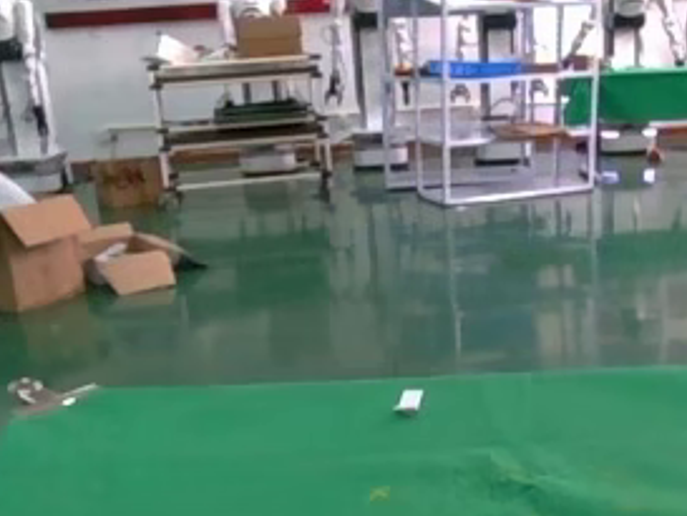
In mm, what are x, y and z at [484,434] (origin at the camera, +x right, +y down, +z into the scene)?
(123, 153, 845)

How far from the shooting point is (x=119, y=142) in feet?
19.842

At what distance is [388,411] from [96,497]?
10.78 inches

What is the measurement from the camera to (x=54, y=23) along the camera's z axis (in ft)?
20.481

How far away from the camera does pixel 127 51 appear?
20.448 feet

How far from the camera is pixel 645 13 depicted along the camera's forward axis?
543.7cm

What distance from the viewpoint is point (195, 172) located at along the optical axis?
18.755ft

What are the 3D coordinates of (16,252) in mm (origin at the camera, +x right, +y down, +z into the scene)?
(-1228, -9, 3899)

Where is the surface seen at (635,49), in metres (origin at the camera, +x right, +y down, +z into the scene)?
(1.614, -1.148, 5.480)

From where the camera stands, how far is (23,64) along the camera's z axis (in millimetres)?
5852

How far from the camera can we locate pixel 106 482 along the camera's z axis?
2.722 ft

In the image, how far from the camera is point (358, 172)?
19.364ft

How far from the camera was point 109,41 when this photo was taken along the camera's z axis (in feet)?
20.482
